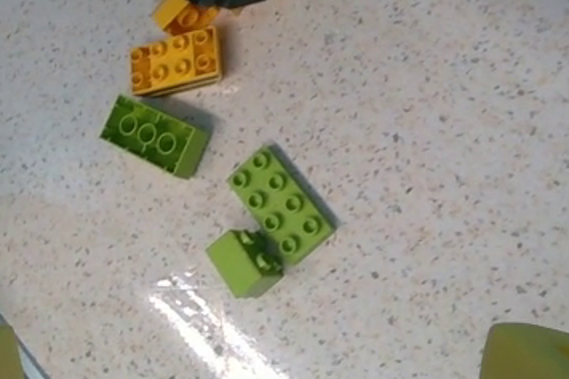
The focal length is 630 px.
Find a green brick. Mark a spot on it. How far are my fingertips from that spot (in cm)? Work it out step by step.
Where the fingertips would meet: at (249, 354), depth ≈ 9.3 cm
Green brick: at (240, 255), depth ≈ 33.2 cm
Ahead = object depth - fingertip depth = 33.2 - 9.3 = 23.9 cm
Right of the fingertips ≈ -0.1 cm
Down from the fingertips ≈ 3.6 cm
Straight-line distance = √(ahead² + right² + down²) = √(23.9² + (-0.1)² + 3.6²) = 24.2 cm
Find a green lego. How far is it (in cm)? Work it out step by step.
Position in the image: (139, 130)
Edge pixels: (145, 158), (166, 113)
Size in pixels = √((166 - 145)² + (158 - 113)²) = 50 px
Physical size ≈ 3.1 cm
Depth = focal length · physical size / size in pixels = 630 · 3.1 / 50 = 39.1 cm
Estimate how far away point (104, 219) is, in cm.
41.3
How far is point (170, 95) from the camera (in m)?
0.409
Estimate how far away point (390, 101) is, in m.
0.347
